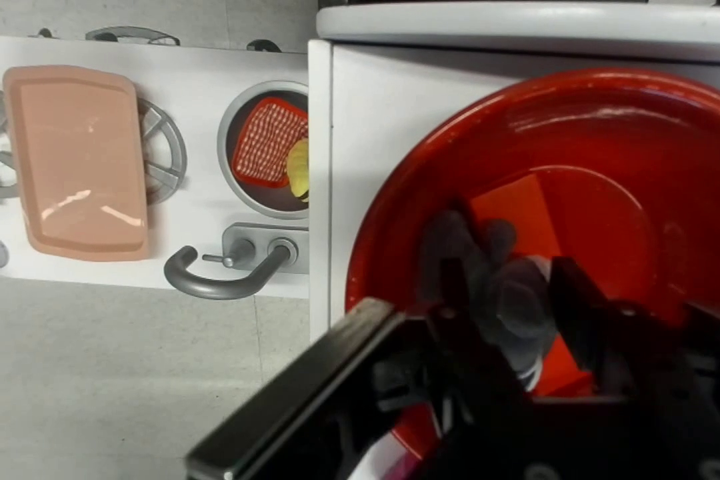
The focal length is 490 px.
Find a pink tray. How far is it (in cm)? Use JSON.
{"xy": [79, 166], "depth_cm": 57.6}
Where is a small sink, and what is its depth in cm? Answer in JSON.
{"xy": [229, 156], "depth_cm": 58.1}
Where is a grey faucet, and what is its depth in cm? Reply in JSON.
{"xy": [220, 283], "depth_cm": 47.0}
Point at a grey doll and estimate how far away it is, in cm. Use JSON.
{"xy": [524, 303], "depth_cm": 16.1}
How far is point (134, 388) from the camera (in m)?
1.214
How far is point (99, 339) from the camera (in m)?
1.181
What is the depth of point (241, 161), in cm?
58.4
